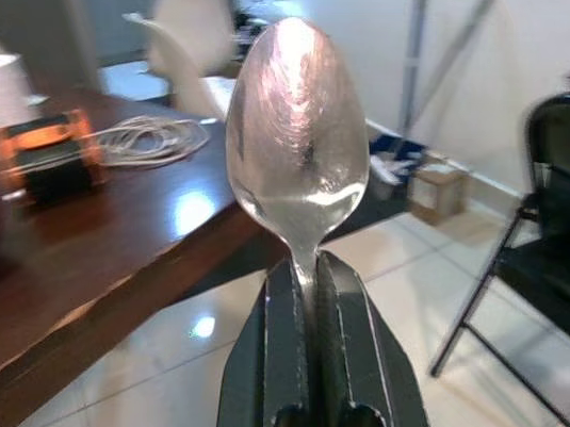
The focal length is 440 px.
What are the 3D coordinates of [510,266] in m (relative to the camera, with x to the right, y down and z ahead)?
(0.441, 0.104, 0.863)

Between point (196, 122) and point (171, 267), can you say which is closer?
point (171, 267)

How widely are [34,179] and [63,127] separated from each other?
62mm

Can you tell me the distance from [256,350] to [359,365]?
17mm

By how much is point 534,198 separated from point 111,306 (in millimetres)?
822

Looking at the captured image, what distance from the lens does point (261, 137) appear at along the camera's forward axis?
120mm

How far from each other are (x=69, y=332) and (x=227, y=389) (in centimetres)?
28.4

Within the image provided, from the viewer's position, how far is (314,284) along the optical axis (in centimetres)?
10.1

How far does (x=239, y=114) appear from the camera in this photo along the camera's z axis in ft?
0.40

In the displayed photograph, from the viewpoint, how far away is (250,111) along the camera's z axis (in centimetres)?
12.1

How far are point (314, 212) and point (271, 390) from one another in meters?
0.06

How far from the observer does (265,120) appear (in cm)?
11.9

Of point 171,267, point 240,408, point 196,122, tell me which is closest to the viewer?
point 240,408

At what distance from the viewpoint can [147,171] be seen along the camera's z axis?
476mm

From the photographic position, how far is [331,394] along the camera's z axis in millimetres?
69

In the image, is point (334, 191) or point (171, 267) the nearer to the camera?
point (334, 191)

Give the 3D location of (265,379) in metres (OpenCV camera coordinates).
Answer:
(-0.003, 0.026, 0.067)

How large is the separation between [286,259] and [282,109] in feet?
0.14

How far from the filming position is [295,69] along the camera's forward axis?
11.8 centimetres

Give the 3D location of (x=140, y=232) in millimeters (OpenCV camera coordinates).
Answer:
(-129, 17, 384)

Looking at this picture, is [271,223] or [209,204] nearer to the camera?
[271,223]

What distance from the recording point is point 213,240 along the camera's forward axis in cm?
41.2

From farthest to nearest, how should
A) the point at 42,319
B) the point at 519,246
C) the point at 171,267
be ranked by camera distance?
1. the point at 519,246
2. the point at 171,267
3. the point at 42,319
